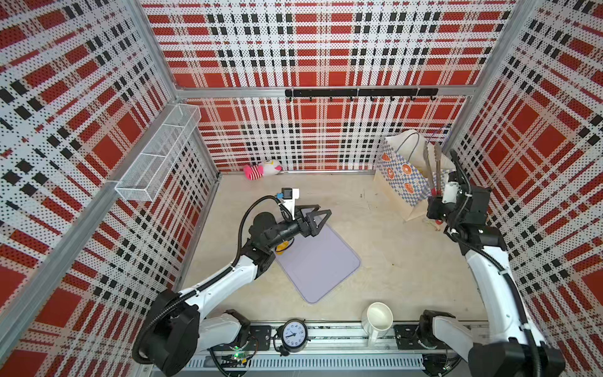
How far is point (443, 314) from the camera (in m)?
0.659
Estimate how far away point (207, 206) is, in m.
1.139
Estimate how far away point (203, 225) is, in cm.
103.7
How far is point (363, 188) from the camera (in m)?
1.169
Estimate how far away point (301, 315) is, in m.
0.800
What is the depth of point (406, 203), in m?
0.975
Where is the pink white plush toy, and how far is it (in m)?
(272, 167), 1.160 m
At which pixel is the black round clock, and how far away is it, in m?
(291, 336), 0.728 m
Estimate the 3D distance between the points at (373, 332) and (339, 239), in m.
0.364
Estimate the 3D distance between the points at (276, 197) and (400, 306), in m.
0.594
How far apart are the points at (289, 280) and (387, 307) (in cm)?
35.8
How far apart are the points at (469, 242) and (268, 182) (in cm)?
92.3
